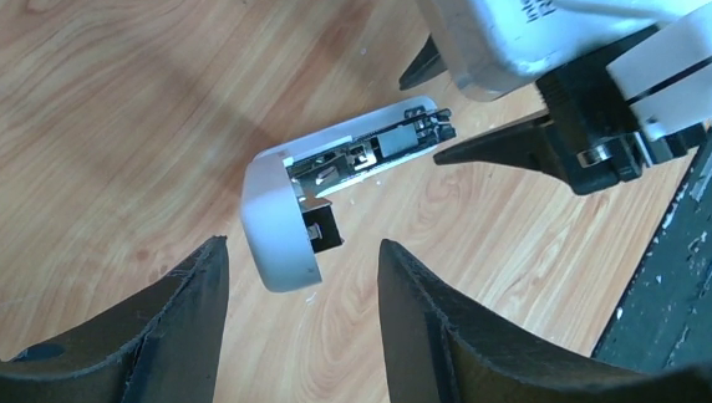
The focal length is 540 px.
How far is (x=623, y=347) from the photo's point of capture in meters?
0.384

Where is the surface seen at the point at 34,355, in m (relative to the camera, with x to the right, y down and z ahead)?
(-0.043, 0.021, 0.069)

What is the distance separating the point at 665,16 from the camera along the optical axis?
0.093 metres

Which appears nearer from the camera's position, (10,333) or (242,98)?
(10,333)

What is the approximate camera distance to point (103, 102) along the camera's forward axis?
0.216 metres

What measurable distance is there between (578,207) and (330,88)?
0.187m

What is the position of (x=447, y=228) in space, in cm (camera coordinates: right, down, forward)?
(5.0, 1.5, 30.7)

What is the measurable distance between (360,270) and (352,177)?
59 mm

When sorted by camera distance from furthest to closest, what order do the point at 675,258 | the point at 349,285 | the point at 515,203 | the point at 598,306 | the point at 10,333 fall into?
1. the point at 675,258
2. the point at 598,306
3. the point at 515,203
4. the point at 349,285
5. the point at 10,333

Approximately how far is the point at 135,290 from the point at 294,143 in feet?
0.314

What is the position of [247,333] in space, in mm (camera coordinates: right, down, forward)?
(-52, 63, 255)

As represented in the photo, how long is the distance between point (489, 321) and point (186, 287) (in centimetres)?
5.6

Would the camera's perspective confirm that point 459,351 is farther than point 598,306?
No

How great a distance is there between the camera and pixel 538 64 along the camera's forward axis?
3.70 inches

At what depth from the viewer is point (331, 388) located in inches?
11.00

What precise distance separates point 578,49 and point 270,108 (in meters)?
0.176

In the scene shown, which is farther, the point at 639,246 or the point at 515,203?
the point at 639,246

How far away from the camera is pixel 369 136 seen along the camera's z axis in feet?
0.816

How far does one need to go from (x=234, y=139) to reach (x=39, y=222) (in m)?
0.089

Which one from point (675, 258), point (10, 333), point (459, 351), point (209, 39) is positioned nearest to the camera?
point (459, 351)

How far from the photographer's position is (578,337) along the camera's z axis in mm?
365

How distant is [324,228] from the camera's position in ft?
0.487

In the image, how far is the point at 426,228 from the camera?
0.984 ft
